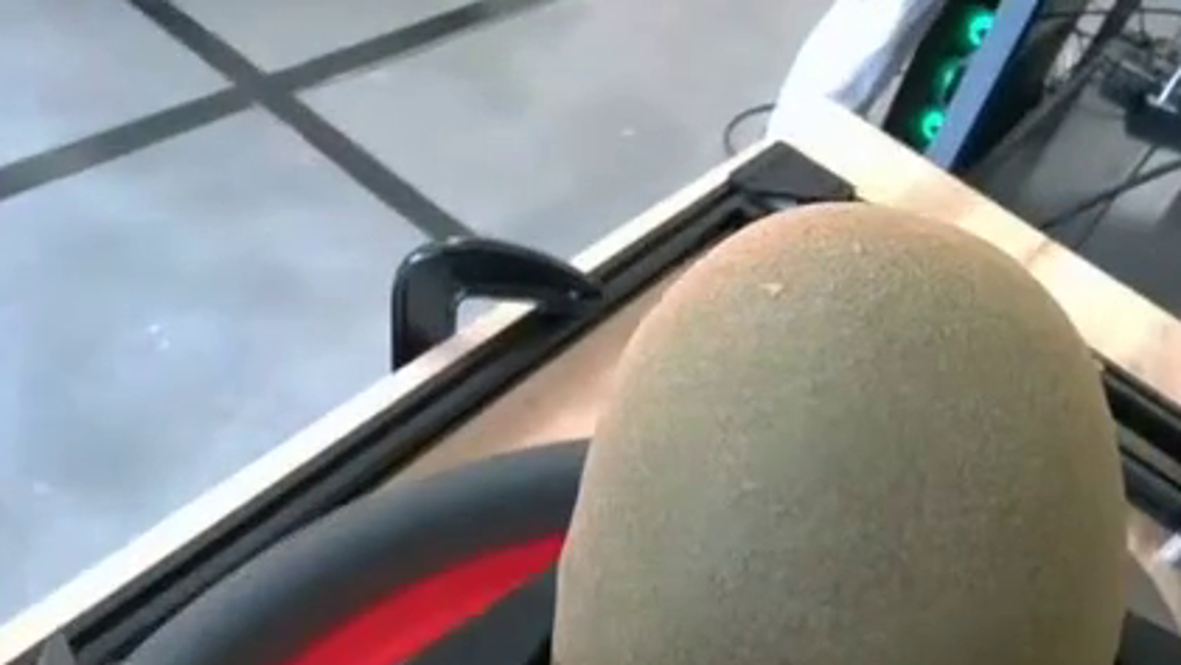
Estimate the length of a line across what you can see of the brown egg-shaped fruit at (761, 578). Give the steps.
Real size ≈ 4.7 cm
Opposite edges: (559, 578), (1123, 578)
Apparent size = 1123 − 559 = 564 px
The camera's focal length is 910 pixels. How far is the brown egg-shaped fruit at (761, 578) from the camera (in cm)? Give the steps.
Distance from the camera = focal length × real size ÷ apparent size = 910 × 4.7 ÷ 564 = 7.6 cm
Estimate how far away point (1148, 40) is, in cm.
238.9
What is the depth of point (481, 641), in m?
0.082
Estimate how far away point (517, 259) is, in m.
0.446
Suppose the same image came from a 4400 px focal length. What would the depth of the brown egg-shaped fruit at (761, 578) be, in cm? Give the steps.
Distance from the camera = focal length × real size ÷ apparent size = 4400 × 4.7 ÷ 564 = 36.7 cm
